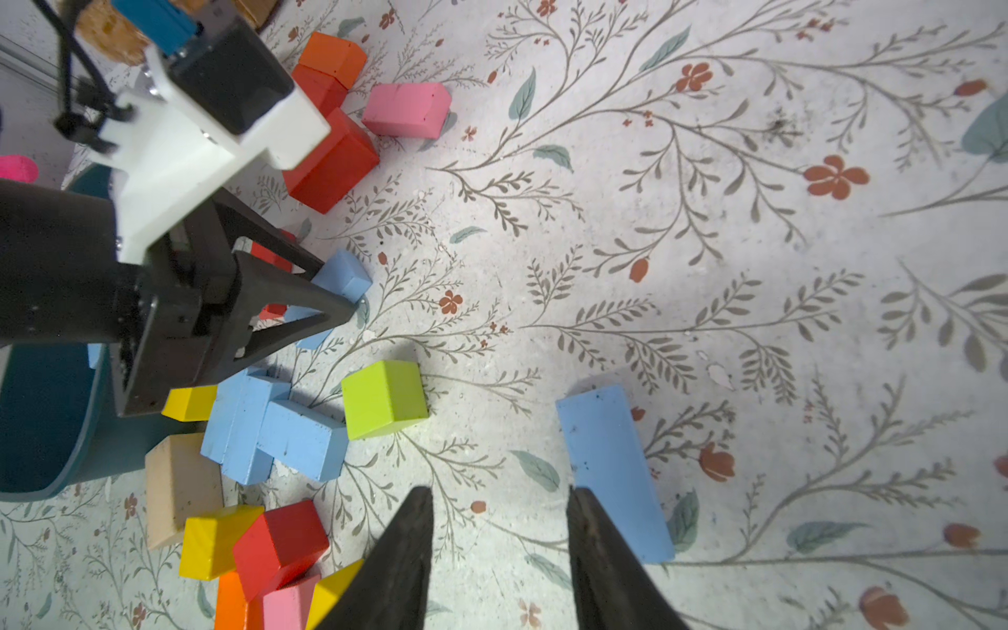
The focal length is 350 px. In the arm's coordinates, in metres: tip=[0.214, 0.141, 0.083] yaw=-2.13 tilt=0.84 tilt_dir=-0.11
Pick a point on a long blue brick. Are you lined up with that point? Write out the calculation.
Long blue brick: at (610, 469)
Going straight down, the gripper lands at: (573, 470)
Offset right in the image ≈ 0.019 m
Offset up in the image ≈ 0.004 m
Image right, in the arm's axes = (cos(yaw), sin(yaw)) = (cos(-2.13), sin(-2.13)) = (-0.531, -0.848)
Image up, in the arm's axes = (-sin(yaw), cos(yaw)) = (0.848, -0.531)
Move = offset right × image right + offset up × image up = 0.019 × (-0.531, -0.848) + 0.004 × (0.848, -0.531) = (-0.007, -0.018) m
Target = tip + move = (0.214, 0.141) + (-0.007, -0.018) = (0.207, 0.123) m
Distance to move = √((-0.007)² + (-0.018)²) = 0.019 m
Lined up (within 0.02 m)? 0.019 < 0.02, so yes
